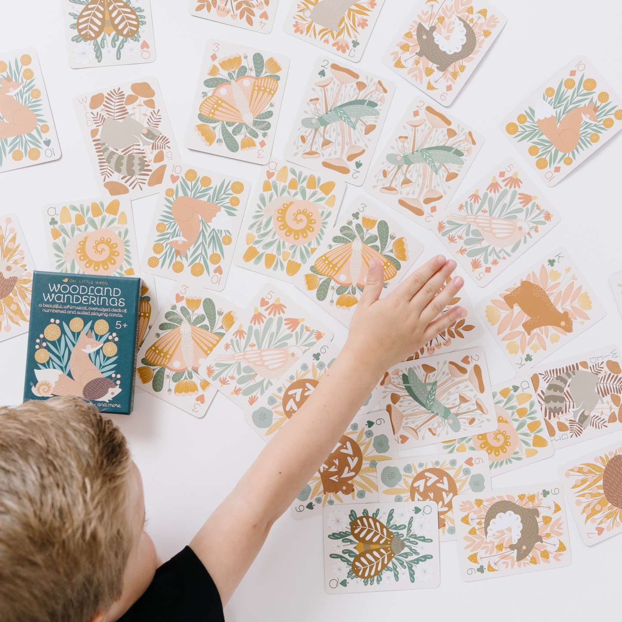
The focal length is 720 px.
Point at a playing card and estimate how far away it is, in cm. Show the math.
Location: (183, 347)
Edges: (168, 402), (201, 289)
Span in pixels = √((201 − 168)² + (402 − 289)²) = 118 px
True span ≈ 11.7 cm
Distance = focal length × true span / span in pixels = 720 × 11.7 / 118 = 71.4 cm
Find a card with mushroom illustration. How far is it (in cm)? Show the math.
Location: (423, 162)
Edges: (397, 209), (450, 115)
Span in pixels = √((450 − 397)² + (209 − 115)²) = 108 px
True span ≈ 10.6 cm
Distance = focal length × true span / span in pixels = 720 × 10.6 / 108 = 70.7 cm
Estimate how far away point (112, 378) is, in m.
0.692
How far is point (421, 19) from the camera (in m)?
0.700
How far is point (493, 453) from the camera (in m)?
0.711
